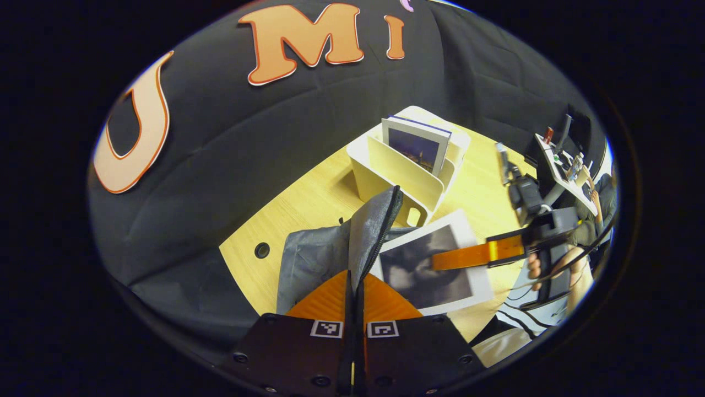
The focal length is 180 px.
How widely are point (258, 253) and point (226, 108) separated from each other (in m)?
0.465

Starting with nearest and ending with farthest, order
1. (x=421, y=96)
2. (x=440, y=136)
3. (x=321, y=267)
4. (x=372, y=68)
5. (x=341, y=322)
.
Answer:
1. (x=341, y=322)
2. (x=440, y=136)
3. (x=321, y=267)
4. (x=372, y=68)
5. (x=421, y=96)

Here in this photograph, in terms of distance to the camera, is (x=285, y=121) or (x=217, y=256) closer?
(x=285, y=121)

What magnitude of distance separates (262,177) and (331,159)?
0.293 m

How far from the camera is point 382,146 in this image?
1.407 feet

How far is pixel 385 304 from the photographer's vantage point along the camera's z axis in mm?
89

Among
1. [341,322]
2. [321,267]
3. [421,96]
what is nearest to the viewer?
[341,322]

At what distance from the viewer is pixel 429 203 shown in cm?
45.7

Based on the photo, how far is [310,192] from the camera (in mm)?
591

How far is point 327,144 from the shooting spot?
2.048ft

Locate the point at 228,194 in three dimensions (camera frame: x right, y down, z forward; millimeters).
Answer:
(-352, -23, 414)

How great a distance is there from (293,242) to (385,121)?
1.382ft

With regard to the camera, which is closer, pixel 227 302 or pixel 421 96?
pixel 227 302

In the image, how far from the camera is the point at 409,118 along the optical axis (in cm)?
49.4

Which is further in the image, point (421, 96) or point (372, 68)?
point (421, 96)

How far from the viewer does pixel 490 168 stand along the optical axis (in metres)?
0.535

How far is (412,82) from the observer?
0.690 m

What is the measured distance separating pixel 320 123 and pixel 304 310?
57.0 centimetres

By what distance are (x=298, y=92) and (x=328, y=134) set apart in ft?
0.763

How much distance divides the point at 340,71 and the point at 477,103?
43.63 inches

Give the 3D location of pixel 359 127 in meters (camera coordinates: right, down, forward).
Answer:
(0.034, -0.362, 0.694)

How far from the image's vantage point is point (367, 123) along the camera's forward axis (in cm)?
71.6

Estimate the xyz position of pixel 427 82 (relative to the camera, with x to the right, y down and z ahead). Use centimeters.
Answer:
(43.5, -76.8, 71.7)
